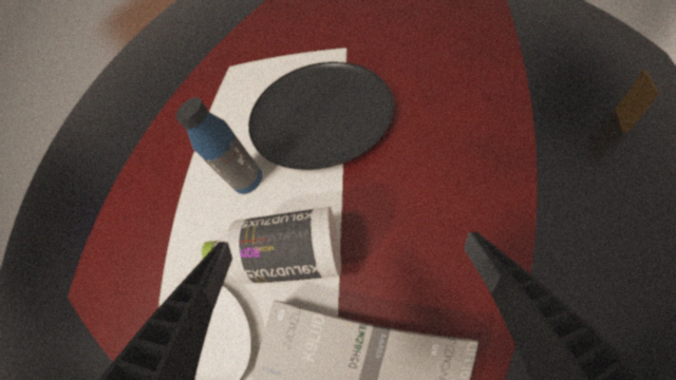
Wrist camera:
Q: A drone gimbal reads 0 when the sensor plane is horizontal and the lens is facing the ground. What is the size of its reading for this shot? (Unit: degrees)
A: 28 degrees
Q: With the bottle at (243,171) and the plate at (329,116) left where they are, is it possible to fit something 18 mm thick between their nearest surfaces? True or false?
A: False
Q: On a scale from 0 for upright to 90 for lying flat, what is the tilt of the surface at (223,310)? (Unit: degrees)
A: 88 degrees
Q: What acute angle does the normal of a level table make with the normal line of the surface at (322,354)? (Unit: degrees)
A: 0 degrees
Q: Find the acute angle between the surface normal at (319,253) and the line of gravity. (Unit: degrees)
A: 32 degrees
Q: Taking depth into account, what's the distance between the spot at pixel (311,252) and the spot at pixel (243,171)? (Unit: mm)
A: 138 mm
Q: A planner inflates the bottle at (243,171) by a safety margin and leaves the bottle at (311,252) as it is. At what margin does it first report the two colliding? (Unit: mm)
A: 54 mm
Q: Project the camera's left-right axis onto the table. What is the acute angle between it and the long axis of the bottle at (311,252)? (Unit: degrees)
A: 6 degrees
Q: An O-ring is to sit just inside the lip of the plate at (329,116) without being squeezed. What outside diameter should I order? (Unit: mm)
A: 210 mm
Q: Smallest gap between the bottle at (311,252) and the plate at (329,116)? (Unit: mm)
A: 64 mm
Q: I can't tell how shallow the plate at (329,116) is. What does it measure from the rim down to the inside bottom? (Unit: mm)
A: 13 mm
